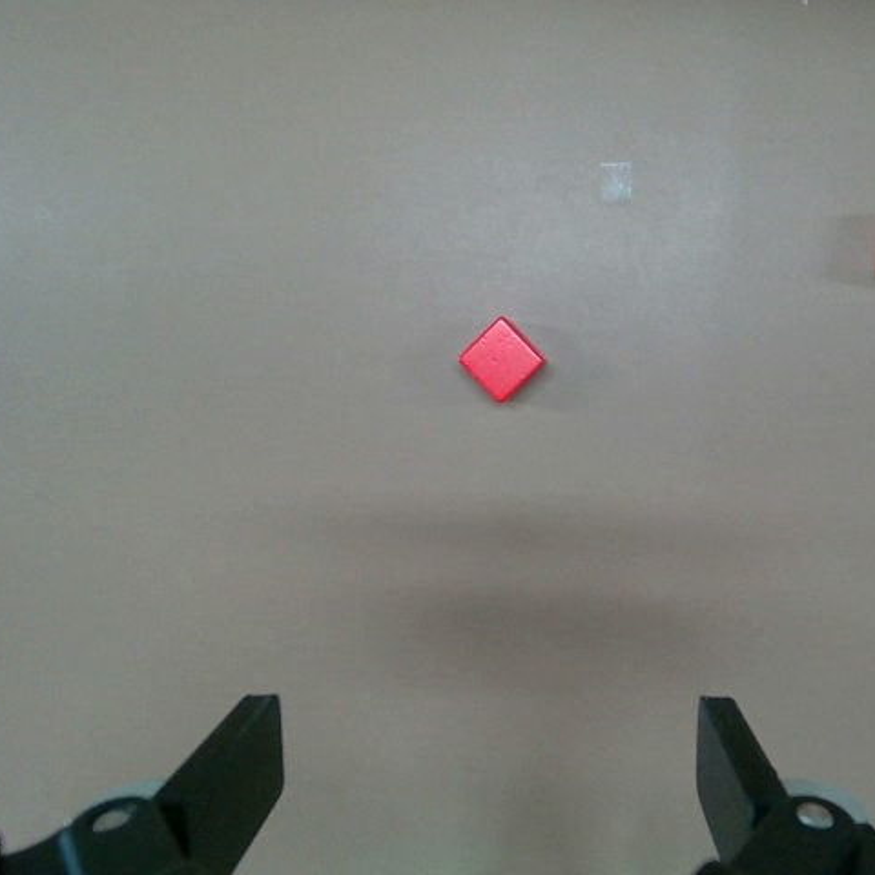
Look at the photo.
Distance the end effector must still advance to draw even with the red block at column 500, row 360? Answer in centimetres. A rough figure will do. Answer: 39
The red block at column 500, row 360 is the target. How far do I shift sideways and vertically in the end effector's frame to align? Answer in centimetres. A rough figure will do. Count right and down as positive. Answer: (-2, -9)
